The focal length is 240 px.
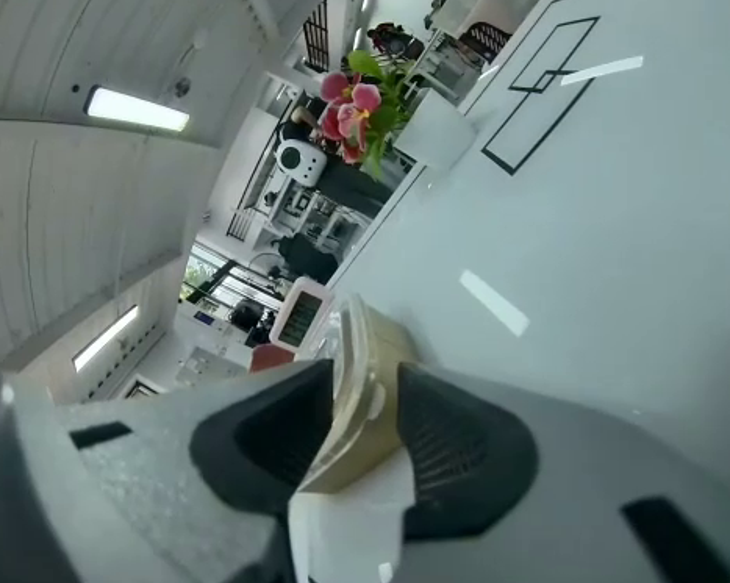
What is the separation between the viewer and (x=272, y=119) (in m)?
5.598

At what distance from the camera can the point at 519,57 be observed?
146mm

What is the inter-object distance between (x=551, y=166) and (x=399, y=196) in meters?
0.249

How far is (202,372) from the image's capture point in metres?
3.703

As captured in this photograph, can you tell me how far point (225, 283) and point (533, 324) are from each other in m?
5.830

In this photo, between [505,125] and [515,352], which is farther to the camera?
[505,125]

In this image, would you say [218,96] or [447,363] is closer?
[447,363]

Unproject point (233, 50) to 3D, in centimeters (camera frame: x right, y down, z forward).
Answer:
(-164.8, -280.8, 172.8)

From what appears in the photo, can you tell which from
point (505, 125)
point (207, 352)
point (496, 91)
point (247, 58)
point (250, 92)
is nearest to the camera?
point (505, 125)

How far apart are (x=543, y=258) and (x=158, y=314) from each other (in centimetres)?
513.3

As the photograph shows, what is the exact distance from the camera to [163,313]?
3597 millimetres

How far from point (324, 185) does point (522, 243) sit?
1991mm

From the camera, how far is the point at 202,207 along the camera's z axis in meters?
3.153

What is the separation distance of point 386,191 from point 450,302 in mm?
2049

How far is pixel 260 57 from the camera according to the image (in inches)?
86.39

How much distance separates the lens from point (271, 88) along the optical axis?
5003 millimetres

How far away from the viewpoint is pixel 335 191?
6.222ft

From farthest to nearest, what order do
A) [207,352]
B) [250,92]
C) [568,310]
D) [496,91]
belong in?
1. [207,352]
2. [250,92]
3. [496,91]
4. [568,310]

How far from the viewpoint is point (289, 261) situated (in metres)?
2.845

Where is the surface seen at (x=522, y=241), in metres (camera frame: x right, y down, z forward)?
(0.084, -0.024, 0.109)

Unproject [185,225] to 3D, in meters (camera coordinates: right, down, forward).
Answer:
(-2.924, -0.955, 3.197)

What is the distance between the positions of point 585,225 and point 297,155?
6.158ft

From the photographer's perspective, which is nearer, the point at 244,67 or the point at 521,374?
the point at 521,374
